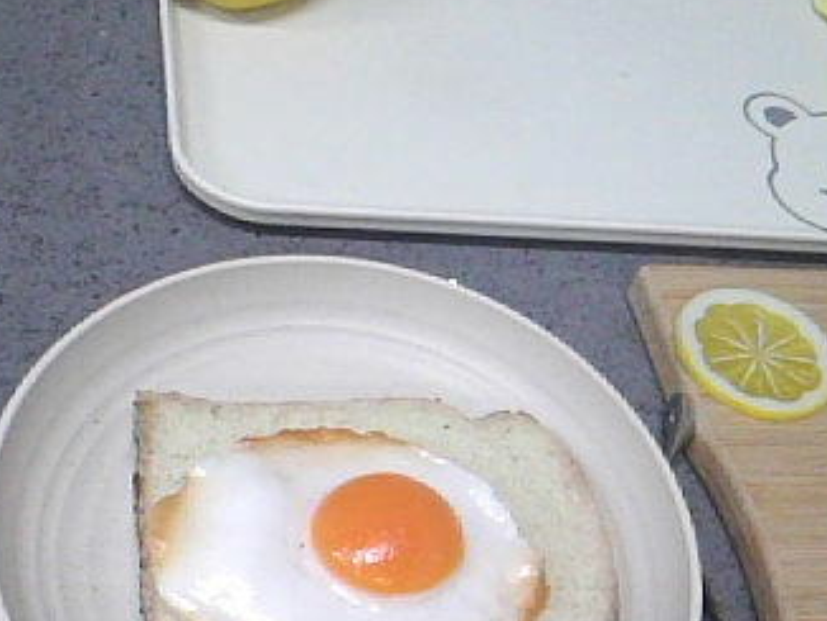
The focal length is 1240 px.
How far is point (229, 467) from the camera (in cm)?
34.2
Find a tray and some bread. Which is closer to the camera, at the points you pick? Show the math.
Tray: at (592, 69), depth ≈ 55.1 cm
Bread: at (506, 449), depth ≈ 37.7 cm
Compare the depths: 37.7 < 55.1
Closer to the camera: bread
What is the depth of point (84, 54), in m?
0.483
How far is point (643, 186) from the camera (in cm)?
50.4
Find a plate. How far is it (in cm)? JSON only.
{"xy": [260, 328], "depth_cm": 39.9}
